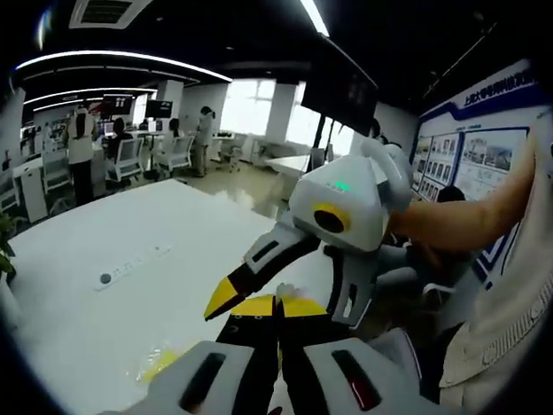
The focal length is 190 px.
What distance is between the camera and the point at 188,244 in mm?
583

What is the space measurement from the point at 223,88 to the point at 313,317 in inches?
258.37

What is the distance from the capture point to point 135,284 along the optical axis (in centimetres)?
36.5

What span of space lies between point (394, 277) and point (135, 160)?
10.562ft

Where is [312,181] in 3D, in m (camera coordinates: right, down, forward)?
(0.022, -0.016, 0.111)

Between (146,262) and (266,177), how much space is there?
405.9 cm

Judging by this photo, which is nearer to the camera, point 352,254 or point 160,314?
point 352,254

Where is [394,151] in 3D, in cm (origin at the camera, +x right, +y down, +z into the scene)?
(8.2, -3.9, 10.8)

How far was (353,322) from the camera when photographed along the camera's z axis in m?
0.12

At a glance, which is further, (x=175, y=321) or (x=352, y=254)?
(x=175, y=321)

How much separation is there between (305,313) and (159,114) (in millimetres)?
3921

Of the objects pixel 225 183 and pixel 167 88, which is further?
pixel 167 88

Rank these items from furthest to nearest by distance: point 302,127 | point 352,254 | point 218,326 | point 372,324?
point 302,127
point 372,324
point 218,326
point 352,254

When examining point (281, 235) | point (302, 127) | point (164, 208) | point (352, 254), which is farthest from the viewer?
point (302, 127)

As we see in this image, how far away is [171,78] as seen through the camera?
180.79 inches

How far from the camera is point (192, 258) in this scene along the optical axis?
20.75 inches

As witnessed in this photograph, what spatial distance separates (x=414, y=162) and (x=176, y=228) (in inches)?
171.78

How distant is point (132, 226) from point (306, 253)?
2.353 feet

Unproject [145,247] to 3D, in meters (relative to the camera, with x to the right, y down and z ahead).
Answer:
(-0.432, 0.133, 0.501)

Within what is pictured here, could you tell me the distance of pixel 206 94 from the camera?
5.31m

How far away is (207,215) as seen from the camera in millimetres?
788

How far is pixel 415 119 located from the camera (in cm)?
323.7

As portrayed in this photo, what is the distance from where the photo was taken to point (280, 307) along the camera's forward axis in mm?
93
